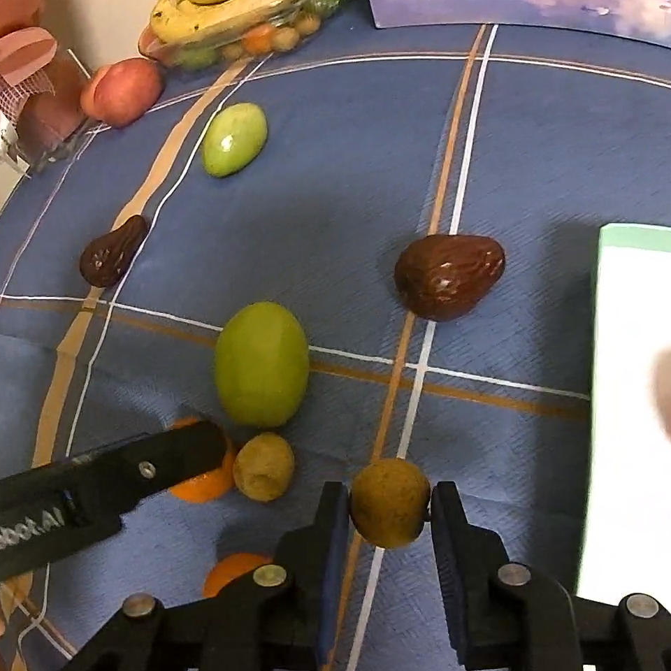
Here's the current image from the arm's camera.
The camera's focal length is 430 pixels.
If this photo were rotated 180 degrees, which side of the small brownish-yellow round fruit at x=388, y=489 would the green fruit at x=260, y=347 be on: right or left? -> right
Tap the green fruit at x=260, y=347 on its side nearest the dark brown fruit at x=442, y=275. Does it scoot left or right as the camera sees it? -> left
